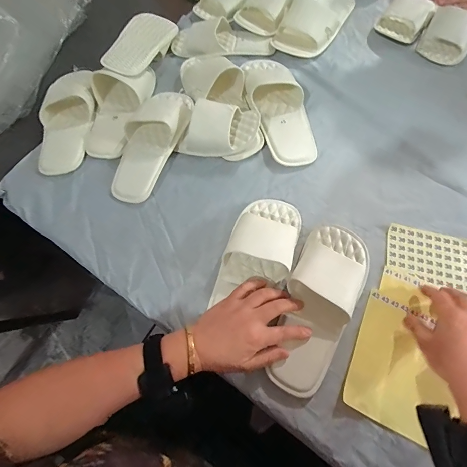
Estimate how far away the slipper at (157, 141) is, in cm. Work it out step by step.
Edges: (176, 92), (117, 200)
Real span parallel to the image plane ≈ 22.1 cm
Apparent span = √((176 - 117)² + (200 - 92)²) = 123 px
Focal length ≈ 310 px
Distance = focal length × real span / apparent span = 310 × 22.1 / 123 = 55.7 cm
